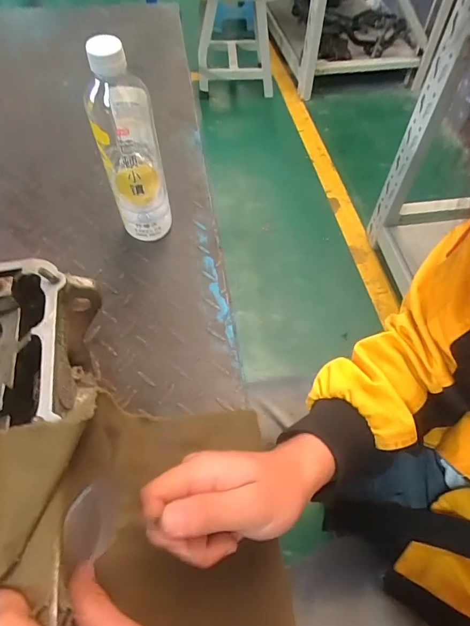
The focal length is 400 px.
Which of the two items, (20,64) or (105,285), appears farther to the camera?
(20,64)

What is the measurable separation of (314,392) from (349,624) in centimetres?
24.7

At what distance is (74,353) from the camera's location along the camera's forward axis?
0.37 metres

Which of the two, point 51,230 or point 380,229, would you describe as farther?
point 380,229

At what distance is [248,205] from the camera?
1.55 meters

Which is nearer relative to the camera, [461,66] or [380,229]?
[461,66]

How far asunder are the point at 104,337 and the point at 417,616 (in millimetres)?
428

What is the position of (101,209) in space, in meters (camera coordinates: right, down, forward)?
(-0.179, -0.139, 0.540)

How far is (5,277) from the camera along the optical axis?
31.7cm

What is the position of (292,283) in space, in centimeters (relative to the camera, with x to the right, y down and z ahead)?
(18.8, -9.5, 131.7)

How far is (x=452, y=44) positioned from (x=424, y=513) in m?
1.00

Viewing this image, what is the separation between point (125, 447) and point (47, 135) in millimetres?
487

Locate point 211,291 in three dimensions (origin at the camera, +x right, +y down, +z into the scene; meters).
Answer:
(-0.028, -0.025, 0.467)

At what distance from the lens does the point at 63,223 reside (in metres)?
0.54

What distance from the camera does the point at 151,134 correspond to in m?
0.45

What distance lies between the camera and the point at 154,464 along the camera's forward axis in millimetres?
335

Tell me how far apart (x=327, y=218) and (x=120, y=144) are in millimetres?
1237

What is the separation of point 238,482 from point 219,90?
81.91 inches

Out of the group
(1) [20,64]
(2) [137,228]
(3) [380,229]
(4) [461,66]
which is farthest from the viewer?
(3) [380,229]

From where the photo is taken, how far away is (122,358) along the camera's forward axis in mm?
423

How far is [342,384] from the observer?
0.35 meters

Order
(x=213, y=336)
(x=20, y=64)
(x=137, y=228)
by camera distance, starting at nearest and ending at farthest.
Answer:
(x=213, y=336)
(x=137, y=228)
(x=20, y=64)

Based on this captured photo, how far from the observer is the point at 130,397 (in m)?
0.40
